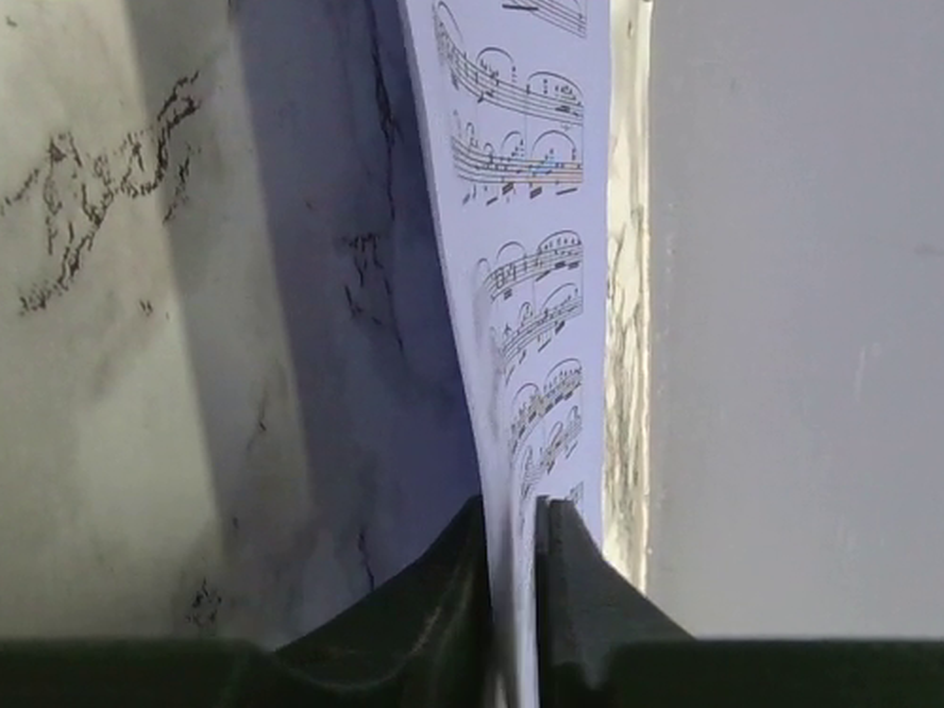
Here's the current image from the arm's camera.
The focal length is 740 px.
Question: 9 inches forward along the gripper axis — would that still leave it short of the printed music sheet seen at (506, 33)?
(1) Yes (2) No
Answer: (2) No

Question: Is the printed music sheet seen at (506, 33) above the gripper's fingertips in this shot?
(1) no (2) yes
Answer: (2) yes

